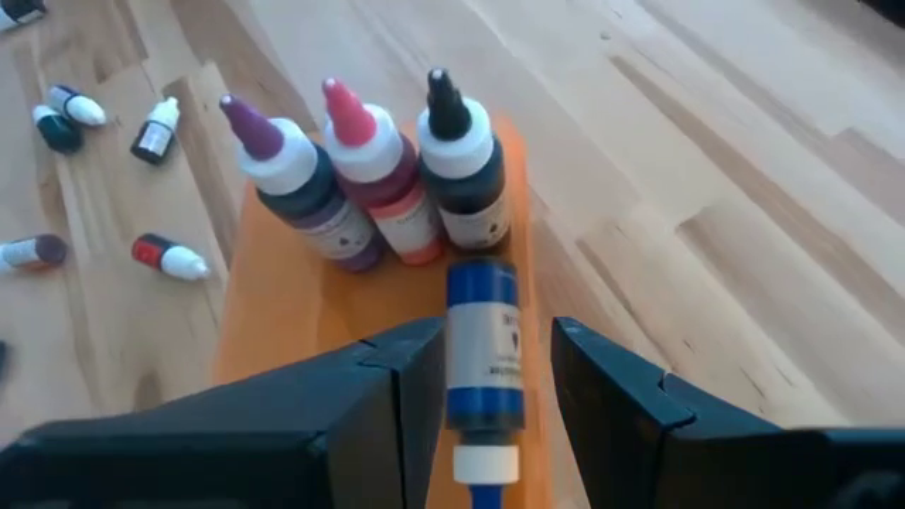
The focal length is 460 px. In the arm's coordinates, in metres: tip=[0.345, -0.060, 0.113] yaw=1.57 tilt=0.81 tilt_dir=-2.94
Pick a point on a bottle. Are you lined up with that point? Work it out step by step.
Bottle: at (372, 153)
Where the gripper would land, going straight down: (537, 399)
Error right in the image: about -0.049 m
Error up in the image: about 0.074 m
Image right, in the arm's axes = (cos(yaw), sin(yaw)) = (cos(1.57), sin(1.57)) = (0.001, 1.000)
Image up, in the arm's axes = (-sin(yaw), cos(yaw)) = (-1.000, 0.001)
Move = error right * image right + error up * image up = -0.049 * (0.001, 1.000) + 0.074 * (-1.000, 0.001) = (-0.074, -0.049) m
New position = tip + move = (0.345, -0.060) + (-0.074, -0.049) = (0.271, -0.109) m
Length of the move = sqrt((-0.074)^2 + (-0.049)^2) = 0.089 m
Lined up (within 0.02 m)? 0.089 >= 0.02, so no
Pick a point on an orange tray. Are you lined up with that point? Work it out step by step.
Orange tray: at (306, 308)
Where the gripper would land, going straight down: (537, 399)
Error right in the image: about -0.123 m
Error up in the image: about 0.050 m
Image right, in the arm's axes = (cos(yaw), sin(yaw)) = (cos(1.57), sin(1.57)) = (0.001, 1.000)
Image up, in the arm's axes = (-sin(yaw), cos(yaw)) = (-1.000, 0.001)
Move = error right * image right + error up * image up = -0.123 * (0.001, 1.000) + 0.050 * (-1.000, 0.001) = (-0.050, -0.123) m
New position = tip + move = (0.345, -0.060) + (-0.050, -0.123) = (0.295, -0.183) m
Length of the move = sqrt((-0.050)^2 + (-0.123)^2) = 0.133 m
Lined up (within 0.02 m)? 0.133 >= 0.02, so no
